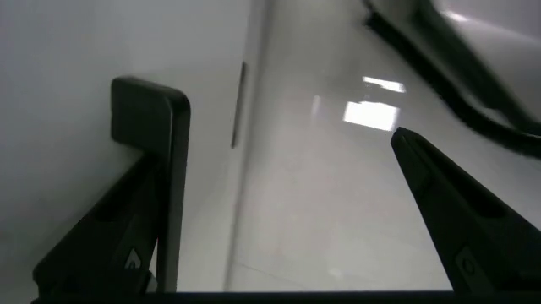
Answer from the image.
Tell me if pixel [287, 266] is nearer to the camera than 790 mm. Answer yes or no.
yes

Is pixel [322, 111] nearer than 900 mm to the camera or not? Answer yes or no.
yes

Between pixel [287, 266] and pixel [301, 175], what's the distance? (in millimetres) Digits only.
220

How far away from the viewer does pixel [353, 197] sit? (in millimetres) Digits only.
521

Is pixel [348, 87] nearer the camera than pixel [301, 175], or is it the reverse?
pixel [348, 87]

Say how far pixel [322, 111] is from pixel [391, 246]. (in millimetres) Digits only.
288

So which is further, pixel [501, 191] or pixel [391, 246]?
pixel [391, 246]

Estimate the true distance between pixel [348, 87] and pixel [501, 191]. (in millimetres) Digits only.
298

